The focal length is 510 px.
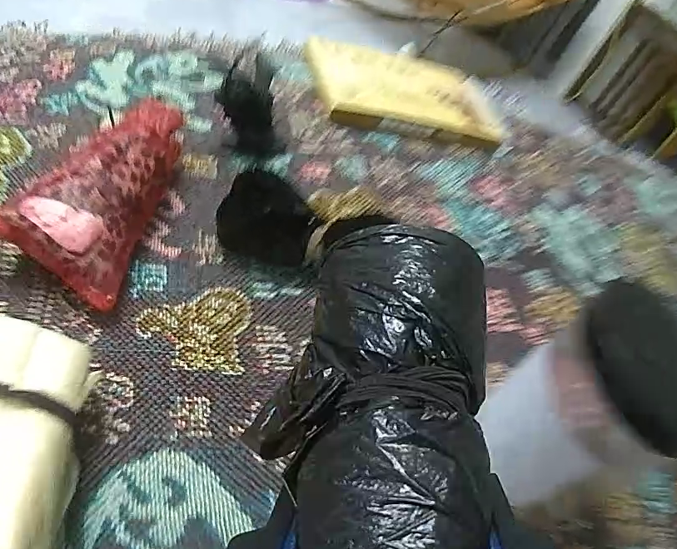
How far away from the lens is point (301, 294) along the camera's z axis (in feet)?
0.936

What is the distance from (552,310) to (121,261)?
29.4 cm

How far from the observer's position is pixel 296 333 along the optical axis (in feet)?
0.871

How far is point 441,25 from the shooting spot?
2250 millimetres

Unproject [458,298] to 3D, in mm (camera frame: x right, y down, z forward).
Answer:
(29, 5, 121)

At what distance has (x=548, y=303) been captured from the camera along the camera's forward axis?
36.2 centimetres

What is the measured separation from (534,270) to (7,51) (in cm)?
49.3

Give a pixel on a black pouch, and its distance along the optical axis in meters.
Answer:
[262,215], 0.273 meters

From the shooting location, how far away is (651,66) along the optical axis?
1.816 meters

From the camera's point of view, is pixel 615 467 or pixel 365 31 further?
pixel 365 31

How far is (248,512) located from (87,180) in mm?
176

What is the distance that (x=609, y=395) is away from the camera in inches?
6.50

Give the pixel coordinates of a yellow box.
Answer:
(402,89)

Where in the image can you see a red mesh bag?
[94,207]

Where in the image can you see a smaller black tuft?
(248,106)

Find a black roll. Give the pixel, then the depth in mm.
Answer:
[394, 452], 95 mm

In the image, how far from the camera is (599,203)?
1.696 ft

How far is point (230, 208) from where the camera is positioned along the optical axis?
0.924ft

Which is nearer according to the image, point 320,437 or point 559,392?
point 320,437

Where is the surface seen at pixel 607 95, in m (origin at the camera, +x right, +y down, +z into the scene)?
(1.210, -0.887, 2.054)

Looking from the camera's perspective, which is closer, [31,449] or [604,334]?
[31,449]

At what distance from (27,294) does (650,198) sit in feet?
2.298

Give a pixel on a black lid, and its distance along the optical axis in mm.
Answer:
(618, 383), 164 mm
